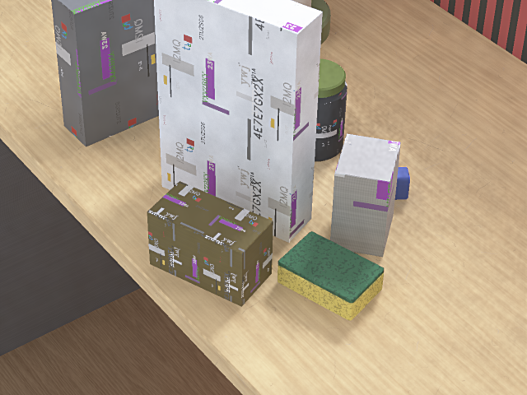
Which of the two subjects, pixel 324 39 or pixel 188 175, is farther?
pixel 324 39

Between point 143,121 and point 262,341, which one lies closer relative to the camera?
point 262,341

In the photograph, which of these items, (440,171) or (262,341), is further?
(440,171)

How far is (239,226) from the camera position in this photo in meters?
1.528

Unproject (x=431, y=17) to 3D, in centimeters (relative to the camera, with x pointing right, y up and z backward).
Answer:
(25.4, 27.1, -201.8)

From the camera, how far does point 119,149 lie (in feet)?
5.797

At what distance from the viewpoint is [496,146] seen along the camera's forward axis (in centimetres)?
178.4

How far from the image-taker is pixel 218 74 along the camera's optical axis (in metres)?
1.537

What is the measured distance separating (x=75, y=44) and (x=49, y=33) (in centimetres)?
31.9

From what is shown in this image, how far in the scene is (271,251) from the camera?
1566 mm

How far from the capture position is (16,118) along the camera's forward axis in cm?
181.4

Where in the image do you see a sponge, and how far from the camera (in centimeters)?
(330, 275), 154.3 centimeters

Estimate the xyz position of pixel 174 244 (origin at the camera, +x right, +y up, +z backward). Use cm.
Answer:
(-10.3, -5.5, -155.3)

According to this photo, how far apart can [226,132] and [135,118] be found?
0.249m

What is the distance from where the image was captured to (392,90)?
6.157 ft

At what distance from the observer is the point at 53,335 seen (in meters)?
2.554

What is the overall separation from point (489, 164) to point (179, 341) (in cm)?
96.7

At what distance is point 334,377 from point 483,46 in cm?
69.0
